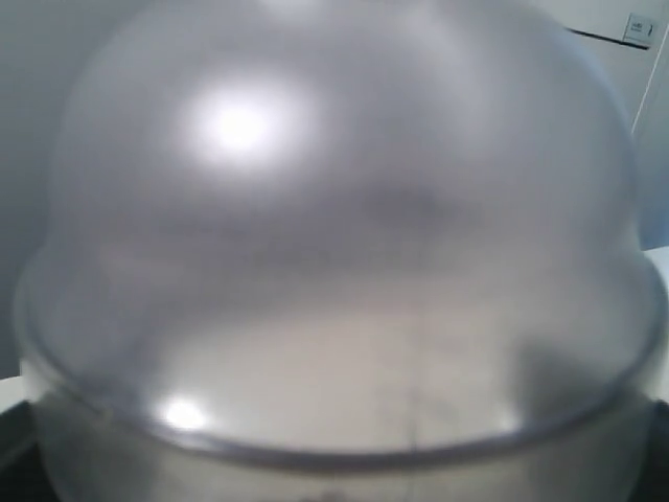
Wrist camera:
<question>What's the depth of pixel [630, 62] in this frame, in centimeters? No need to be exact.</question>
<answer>That's 141 cm.</answer>
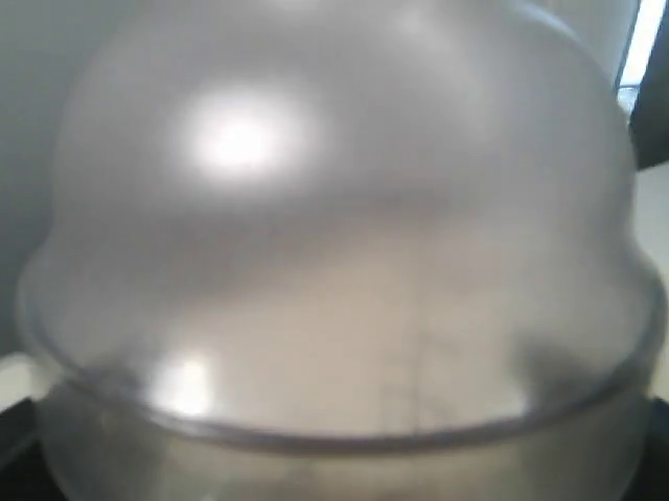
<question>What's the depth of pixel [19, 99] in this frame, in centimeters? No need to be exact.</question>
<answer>That's 72 cm.</answer>
